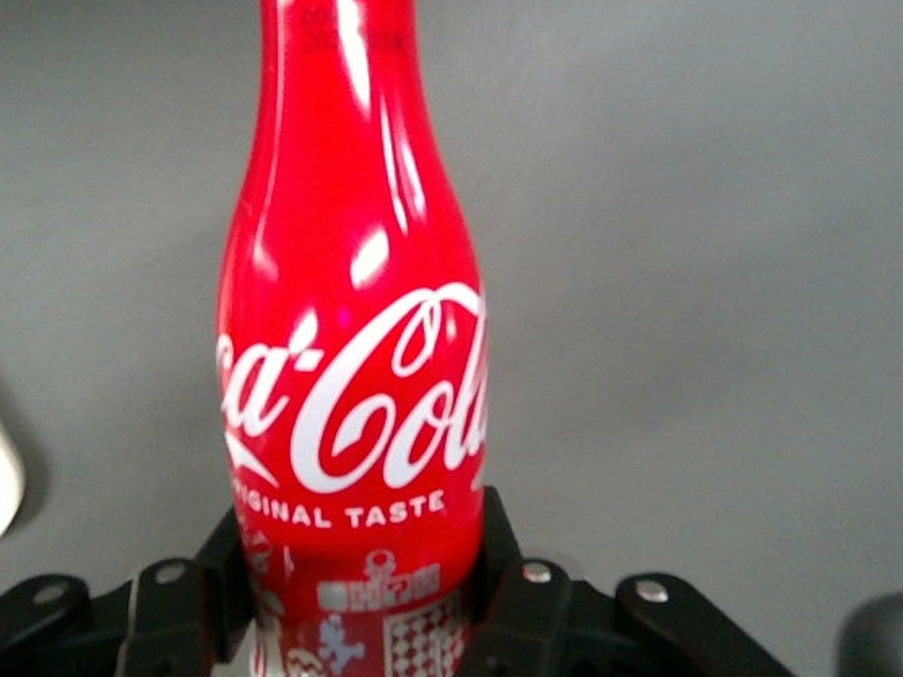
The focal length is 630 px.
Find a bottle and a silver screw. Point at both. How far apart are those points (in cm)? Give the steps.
Bottle: at (353, 344), depth ≈ 10.2 cm
Silver screw: at (652, 591), depth ≈ 9.9 cm
Difference across the image ≈ 6.2 cm
Depth difference = 10.2 - 9.9 = 0.3 cm
Distance = √(difference across the image² + depth difference²) = √(6.2² + 0.3²) = 6.2 cm
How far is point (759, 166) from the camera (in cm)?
30.6
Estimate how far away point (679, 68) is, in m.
0.30
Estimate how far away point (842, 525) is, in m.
0.34
